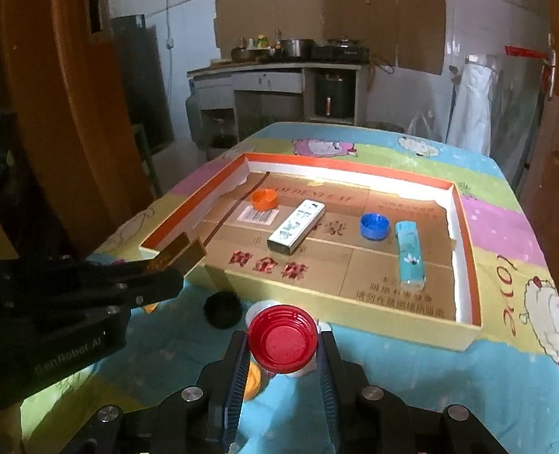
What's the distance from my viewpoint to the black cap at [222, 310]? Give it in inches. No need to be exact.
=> 8 inches.
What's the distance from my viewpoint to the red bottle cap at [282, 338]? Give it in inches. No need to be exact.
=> 5 inches.
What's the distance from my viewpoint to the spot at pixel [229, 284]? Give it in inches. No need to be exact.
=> 9 inches.
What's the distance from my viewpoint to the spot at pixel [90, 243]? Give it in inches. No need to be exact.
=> 12 inches.
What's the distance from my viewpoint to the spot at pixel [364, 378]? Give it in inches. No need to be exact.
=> 3 inches.
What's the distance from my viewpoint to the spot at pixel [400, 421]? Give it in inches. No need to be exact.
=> 2 inches.
